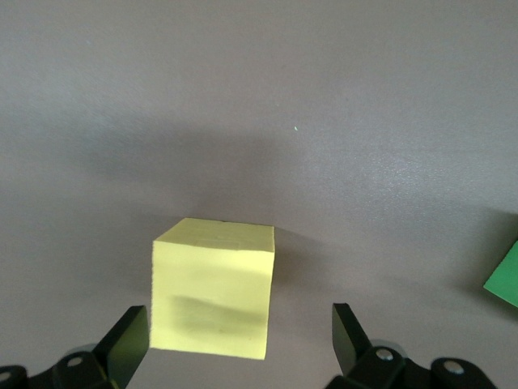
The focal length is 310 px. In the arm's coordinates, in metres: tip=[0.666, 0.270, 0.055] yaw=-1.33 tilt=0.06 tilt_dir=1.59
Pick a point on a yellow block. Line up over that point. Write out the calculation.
Yellow block: pixel (213, 267)
Where the gripper would land: (240, 309)
Error right in the image ≈ -0.012 m
Error up in the image ≈ 0.025 m
Image right, in the arm's axes = (cos(yaw), sin(yaw)) = (cos(-1.33), sin(-1.33)) = (0.238, -0.971)
Image up, in the arm's axes = (-sin(yaw), cos(yaw)) = (0.971, 0.238)
Move = error right · image right + error up · image up = -0.012 · (0.238, -0.971) + 0.025 · (0.971, 0.238) = (0.021, 0.018) m
Target = tip + move = (0.666, 0.270) + (0.021, 0.018) = (0.687, 0.288) m
Length of the move = √(0.021² + 0.018²) = 0.028 m
Lined up already (within 0.02 m)? 0.028 ≥ 0.02, so no
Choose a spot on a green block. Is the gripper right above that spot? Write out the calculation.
Green block: pixel (503, 283)
Where the gripper would land: (240, 309)
Error right in the image ≈ 0.171 m
Error up in the image ≈ -0.006 m, ignoring height (the point only appears above the landing spot because of the viewpoint)
Image right, in the arm's axes = (cos(yaw), sin(yaw)) = (cos(-1.33), sin(-1.33)) = (0.238, -0.971)
Image up, in the arm's axes = (-sin(yaw), cos(yaw)) = (0.971, 0.238)
Move = error right · image right + error up · image up = 0.171 · (0.238, -0.971) + (-0.006) · (0.971, 0.238) = (0.035, -0.167) m
Target = tip + move = (0.666, 0.270) + (0.035, -0.167) = (0.701, 0.103) m
Length of the move = √(0.035² + (-0.167)²) = 0.171 m
Lined up (within 0.02 m)? 0.171 ≥ 0.02, so no
